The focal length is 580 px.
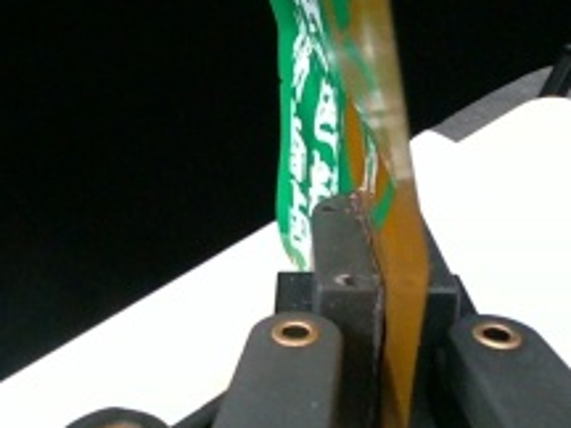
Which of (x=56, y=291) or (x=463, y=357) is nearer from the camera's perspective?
(x=463, y=357)

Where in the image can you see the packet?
(344, 80)

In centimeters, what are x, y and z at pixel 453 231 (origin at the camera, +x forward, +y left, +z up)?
(32.6, -9.6, -1.0)

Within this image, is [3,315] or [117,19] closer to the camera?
[117,19]

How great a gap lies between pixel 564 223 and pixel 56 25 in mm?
748

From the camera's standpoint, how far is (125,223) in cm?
100.9

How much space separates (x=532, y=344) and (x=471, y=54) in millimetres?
1212

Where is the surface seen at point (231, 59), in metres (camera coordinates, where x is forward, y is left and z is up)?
(0.950, 0.089, 0.257)

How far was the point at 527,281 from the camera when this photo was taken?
28.4 centimetres

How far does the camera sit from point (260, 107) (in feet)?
3.319

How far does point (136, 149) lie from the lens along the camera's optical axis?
3.130 ft

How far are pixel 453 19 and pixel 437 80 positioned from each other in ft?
0.405

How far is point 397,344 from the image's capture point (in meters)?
0.077

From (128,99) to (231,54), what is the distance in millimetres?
182

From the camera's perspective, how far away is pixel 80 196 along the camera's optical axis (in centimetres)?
95.2

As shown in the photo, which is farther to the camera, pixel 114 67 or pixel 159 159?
pixel 159 159

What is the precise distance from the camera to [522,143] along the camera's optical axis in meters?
0.397

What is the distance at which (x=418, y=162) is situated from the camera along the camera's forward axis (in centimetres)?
38.4
